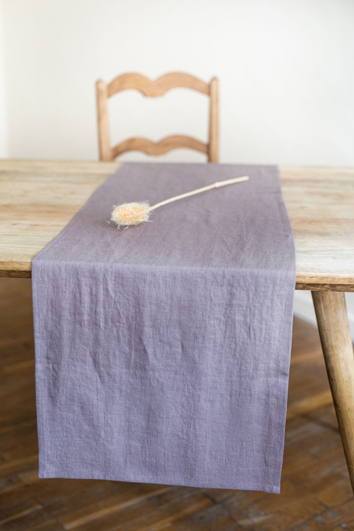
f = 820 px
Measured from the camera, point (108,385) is 1.5 m away.
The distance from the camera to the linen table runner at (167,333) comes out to 1.5 m.
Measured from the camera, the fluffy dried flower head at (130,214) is 1.6 m away.
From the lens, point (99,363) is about 1.5 m away.
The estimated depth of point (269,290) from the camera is 1.4 m.
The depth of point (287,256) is 1.5 m.
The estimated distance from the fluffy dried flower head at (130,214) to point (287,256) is 0.3 m.
